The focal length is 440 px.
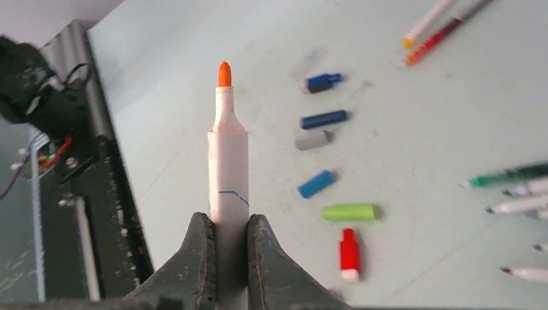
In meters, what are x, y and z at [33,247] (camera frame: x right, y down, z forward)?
(-0.299, 0.114, 0.516)

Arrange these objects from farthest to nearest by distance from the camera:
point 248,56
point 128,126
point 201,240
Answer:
point 128,126
point 248,56
point 201,240

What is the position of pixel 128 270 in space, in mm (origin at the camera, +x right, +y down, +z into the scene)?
(-148, 117, 430)

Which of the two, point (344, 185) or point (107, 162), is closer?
point (344, 185)

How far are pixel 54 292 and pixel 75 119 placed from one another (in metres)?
0.241

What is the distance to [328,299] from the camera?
80 millimetres

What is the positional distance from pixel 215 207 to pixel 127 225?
1.226 feet

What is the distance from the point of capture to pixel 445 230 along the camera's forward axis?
32.1cm

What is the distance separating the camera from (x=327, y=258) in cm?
34.8

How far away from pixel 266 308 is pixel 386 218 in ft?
0.936

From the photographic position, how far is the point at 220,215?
129 millimetres

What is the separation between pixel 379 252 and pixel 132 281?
241 mm

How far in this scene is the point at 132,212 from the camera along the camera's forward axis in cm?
48.5

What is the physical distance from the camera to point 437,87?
0.386m

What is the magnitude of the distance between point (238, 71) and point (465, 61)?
242 millimetres

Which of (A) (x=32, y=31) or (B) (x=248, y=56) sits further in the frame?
(A) (x=32, y=31)

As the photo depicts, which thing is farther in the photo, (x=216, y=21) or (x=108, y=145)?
(x=216, y=21)

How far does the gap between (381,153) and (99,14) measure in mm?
689

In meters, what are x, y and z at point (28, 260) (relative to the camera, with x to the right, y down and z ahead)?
(-0.300, 0.128, 0.506)

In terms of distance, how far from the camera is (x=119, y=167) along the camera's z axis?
532 mm

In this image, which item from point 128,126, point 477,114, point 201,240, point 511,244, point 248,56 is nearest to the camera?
point 201,240

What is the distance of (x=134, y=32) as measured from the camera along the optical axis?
68.8cm

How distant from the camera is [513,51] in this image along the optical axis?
0.373 meters
